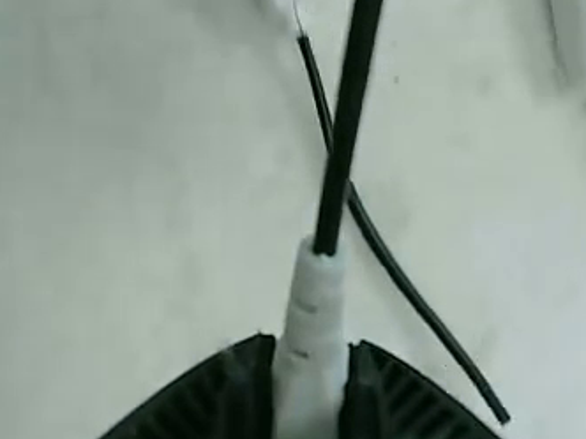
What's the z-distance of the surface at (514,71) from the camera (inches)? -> 10.1 in
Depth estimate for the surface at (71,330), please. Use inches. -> 9.3 in
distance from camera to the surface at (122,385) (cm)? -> 23.6 cm
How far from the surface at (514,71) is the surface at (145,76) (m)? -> 0.117 m
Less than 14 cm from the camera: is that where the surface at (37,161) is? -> Nope
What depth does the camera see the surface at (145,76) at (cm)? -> 25.0 cm
